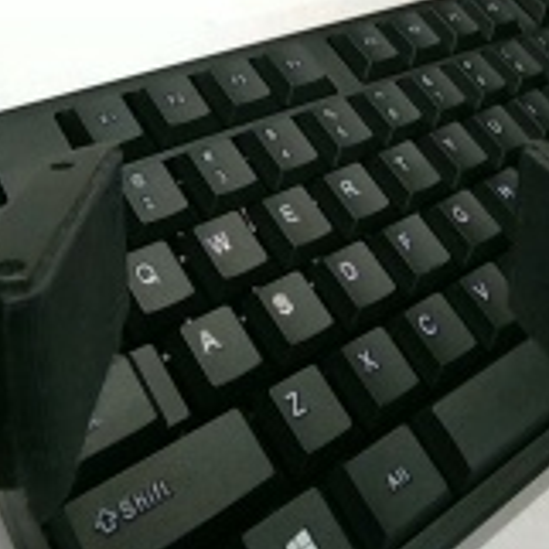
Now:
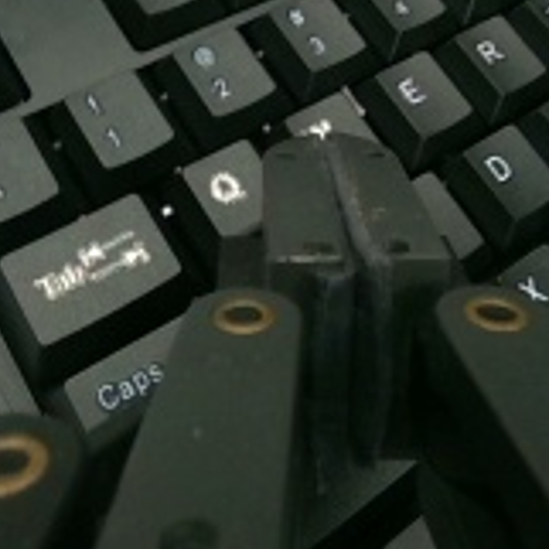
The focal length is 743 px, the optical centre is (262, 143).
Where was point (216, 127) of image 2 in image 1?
[143, 230]
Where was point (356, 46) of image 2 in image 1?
[250, 178]
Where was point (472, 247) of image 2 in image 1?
[323, 326]
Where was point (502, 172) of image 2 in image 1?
[351, 273]
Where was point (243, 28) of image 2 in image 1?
[167, 162]
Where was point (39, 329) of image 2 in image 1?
hidden
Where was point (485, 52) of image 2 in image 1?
[346, 188]
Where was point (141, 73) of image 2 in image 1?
hidden
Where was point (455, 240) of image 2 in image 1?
[312, 319]
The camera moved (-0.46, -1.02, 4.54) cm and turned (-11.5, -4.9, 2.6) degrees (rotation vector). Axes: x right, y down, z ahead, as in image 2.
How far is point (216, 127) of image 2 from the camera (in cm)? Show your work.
In image 1: (143, 230)
Lens distortion: small
With the camera's turn undone = (143, 230) rotated by (11.5, 4.9, -2.6) degrees = (209, 84)
Parallax in y = 84 - 127 = -43 px
Pixels from centre = 84 - 143 = -59 px
Depth = (focal length * move down - pixels from centre * move ahead) / parallax = (743 * (-1.02) - (-59) * 4.54) / (-43) = (-757.86 - (-267.86)) / (-43) = -490 / (-43) = 11.4 cm
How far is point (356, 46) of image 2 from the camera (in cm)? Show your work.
In image 1: (250, 178)
Lens distortion: small
With the camera's turn undone = (250, 178) rotated by (11.5, 4.9, -2.6) degrees = (312, 27)
Parallax in x = 312 - 356 = -44 px
Pixels from centre = 312 - 262 = 50 px
Depth = (focal length * move right - pixels from centre * move ahead) / parallax = (743 * (-0.46) - 50 * 4.54) / (-44) = (-341.78 - 227) / (-44) = -568.78 / (-44) = 12.9 cm
